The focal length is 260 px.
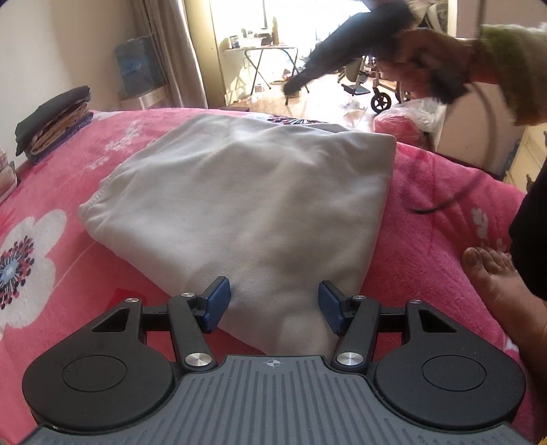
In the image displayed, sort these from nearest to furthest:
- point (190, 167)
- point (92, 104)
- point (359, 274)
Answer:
point (359, 274) → point (190, 167) → point (92, 104)

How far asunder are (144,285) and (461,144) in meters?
1.39

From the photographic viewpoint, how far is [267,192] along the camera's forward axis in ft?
0.69

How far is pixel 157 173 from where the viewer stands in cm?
24.4

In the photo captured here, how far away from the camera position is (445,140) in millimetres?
1022

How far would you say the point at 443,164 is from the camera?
284 millimetres

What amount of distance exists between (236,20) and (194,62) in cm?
62.7

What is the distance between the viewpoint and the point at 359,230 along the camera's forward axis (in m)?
0.19

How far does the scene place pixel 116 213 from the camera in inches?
8.66

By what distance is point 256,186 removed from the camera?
8.53 inches

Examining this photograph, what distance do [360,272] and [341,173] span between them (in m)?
0.09

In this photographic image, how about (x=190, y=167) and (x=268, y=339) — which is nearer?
(x=268, y=339)

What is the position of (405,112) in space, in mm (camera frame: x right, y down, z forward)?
(737, -646, 1206)

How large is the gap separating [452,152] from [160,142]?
4.285ft

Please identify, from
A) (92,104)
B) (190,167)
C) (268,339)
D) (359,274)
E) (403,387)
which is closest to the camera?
(403,387)

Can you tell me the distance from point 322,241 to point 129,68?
1.70m

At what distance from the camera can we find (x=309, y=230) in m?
0.18

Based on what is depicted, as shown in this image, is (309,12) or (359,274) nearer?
(359,274)

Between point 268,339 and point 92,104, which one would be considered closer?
point 268,339

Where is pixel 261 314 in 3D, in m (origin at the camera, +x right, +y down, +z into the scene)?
(-0.007, 0.052, 0.151)

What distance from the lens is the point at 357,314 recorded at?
89 mm

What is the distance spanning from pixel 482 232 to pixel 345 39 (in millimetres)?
262

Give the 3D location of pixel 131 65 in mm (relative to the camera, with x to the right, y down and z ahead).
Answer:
(-876, -997, 1183)
